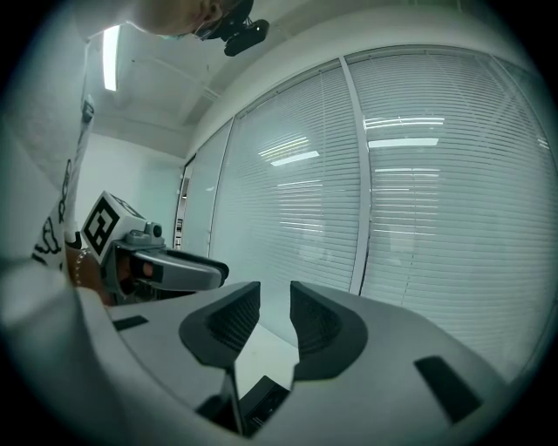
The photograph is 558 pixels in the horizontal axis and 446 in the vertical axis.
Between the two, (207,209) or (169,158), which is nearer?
(207,209)

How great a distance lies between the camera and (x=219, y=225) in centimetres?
102.3

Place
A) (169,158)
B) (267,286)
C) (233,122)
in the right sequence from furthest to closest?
(169,158)
(233,122)
(267,286)

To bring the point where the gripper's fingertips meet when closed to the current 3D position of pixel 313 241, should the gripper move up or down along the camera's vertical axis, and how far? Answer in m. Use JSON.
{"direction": "down", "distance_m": 0.041}

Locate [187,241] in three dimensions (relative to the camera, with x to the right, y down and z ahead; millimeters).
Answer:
(-1220, 296, 1526)

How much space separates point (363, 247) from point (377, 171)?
28.6 cm

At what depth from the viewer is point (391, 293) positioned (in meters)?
0.33

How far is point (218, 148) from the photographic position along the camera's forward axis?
130.4 centimetres

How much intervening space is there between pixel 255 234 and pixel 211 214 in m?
0.64

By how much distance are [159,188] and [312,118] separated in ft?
9.38

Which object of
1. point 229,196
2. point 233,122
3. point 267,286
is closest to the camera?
point 267,286

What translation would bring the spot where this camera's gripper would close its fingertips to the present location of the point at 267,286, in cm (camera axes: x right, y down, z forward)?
(-5.6, 30.0, 54.3)

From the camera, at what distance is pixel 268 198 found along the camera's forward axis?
730mm

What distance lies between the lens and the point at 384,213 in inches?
15.02

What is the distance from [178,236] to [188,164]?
4.838 feet

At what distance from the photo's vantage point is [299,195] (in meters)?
0.61

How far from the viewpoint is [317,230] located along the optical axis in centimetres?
53.4

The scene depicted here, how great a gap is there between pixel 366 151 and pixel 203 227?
4.580 ft

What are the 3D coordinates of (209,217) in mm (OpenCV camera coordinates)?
(-650, -19, 1148)

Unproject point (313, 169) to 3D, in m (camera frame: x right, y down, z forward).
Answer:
(0.159, -0.233, 0.580)

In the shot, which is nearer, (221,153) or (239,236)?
(239,236)

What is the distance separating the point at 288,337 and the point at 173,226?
110.02 inches

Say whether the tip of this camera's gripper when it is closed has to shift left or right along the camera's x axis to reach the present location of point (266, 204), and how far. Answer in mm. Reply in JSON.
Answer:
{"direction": "left", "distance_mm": 65}

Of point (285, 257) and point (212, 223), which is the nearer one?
point (285, 257)

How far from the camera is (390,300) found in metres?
0.33

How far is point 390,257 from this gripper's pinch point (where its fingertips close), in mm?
456

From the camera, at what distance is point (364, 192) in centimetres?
41.6
